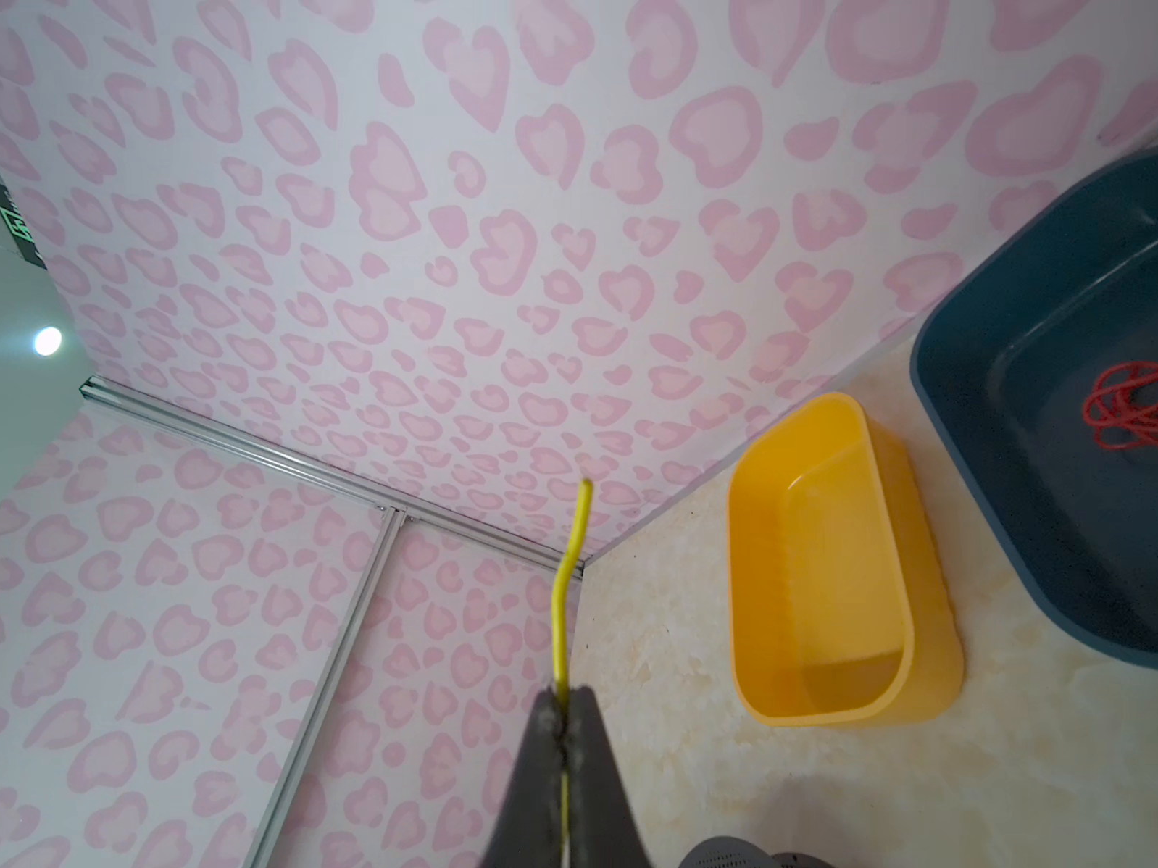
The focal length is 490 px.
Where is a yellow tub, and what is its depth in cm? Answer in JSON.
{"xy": [847, 644], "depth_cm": 39.3}
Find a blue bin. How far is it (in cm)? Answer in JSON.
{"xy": [1127, 532], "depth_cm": 26.4}
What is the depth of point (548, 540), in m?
1.008
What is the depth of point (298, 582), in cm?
85.6
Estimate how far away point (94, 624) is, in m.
0.731
